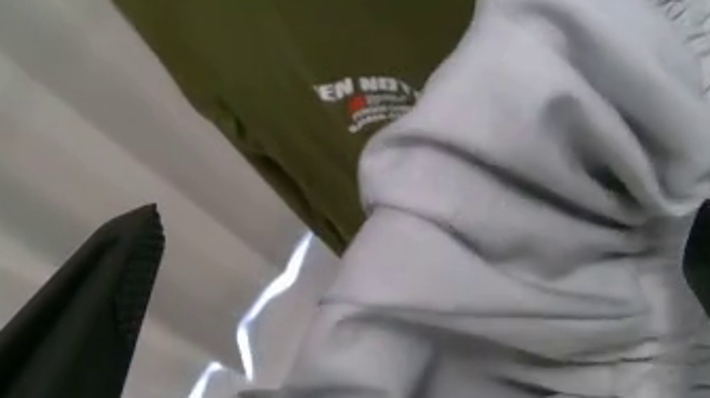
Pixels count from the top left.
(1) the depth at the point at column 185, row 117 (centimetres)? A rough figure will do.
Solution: 134cm
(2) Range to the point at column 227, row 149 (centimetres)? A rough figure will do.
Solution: 144cm
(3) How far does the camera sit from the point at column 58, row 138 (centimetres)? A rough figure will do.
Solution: 119cm
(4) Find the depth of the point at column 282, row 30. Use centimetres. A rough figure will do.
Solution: 61cm
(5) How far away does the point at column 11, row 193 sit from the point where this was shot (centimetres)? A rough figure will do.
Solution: 116cm
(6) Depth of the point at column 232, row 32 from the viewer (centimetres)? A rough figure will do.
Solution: 61cm
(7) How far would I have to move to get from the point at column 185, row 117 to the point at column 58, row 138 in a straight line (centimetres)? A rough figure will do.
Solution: 24cm
